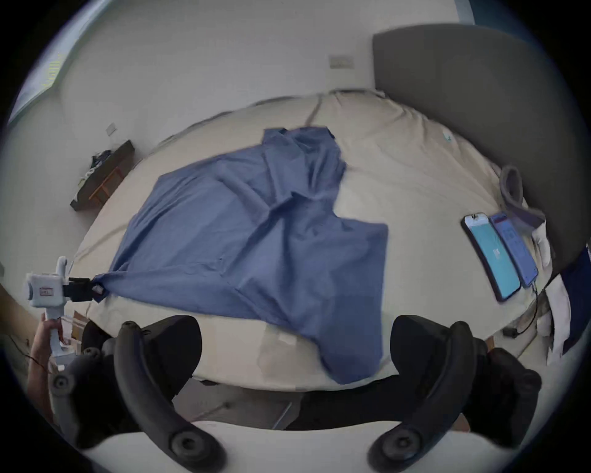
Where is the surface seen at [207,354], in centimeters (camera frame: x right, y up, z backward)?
(-11.4, -15.2, -17.5)

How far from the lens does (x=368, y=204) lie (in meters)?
0.270

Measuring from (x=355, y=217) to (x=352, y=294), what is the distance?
0.402ft

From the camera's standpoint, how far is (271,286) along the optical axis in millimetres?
203

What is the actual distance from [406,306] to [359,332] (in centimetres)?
6.7

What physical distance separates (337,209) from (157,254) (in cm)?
35.9

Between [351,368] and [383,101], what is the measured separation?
1.176m

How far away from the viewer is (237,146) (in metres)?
0.530

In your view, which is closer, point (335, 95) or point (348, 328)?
point (348, 328)

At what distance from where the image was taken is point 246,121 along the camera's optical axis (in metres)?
0.747

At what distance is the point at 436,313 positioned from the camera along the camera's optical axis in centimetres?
15.6

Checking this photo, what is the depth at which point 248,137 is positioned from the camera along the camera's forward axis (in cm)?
56.4

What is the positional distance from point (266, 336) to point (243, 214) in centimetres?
20.7

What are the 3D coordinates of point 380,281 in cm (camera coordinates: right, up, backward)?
(10.5, -5.6, -19.6)

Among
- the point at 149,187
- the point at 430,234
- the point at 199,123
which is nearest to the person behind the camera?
the point at 430,234

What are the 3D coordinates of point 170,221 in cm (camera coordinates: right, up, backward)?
(-28.9, 3.6, -33.9)

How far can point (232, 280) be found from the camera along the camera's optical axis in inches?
8.89

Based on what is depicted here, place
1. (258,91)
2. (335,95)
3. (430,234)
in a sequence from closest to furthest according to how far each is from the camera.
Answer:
(430,234)
(335,95)
(258,91)

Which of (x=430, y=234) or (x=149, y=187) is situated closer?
(x=430, y=234)

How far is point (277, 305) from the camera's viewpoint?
0.637ft

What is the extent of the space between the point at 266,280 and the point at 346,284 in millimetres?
97

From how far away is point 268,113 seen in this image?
767 millimetres

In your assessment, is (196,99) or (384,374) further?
(196,99)
